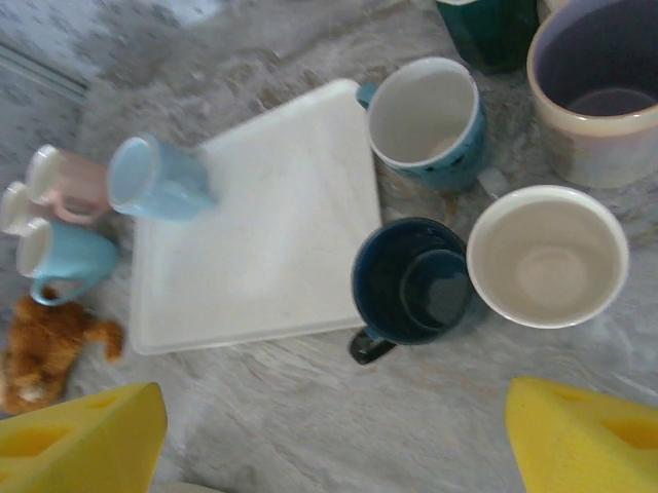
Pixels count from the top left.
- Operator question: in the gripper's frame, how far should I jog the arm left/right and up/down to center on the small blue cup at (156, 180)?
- Left: 20.1 centimetres, then down: 5.6 centimetres.
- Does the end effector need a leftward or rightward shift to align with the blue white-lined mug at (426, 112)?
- Right.
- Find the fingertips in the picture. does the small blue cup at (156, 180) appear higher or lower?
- Higher.
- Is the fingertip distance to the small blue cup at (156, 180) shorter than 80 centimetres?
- Yes.
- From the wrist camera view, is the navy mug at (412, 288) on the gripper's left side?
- No.
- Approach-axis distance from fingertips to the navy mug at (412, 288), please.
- Approx. 23.8 centimetres.
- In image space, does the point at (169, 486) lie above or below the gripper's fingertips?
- Below.
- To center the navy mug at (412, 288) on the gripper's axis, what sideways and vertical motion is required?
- Right: 7.3 centimetres, then down: 11.4 centimetres.
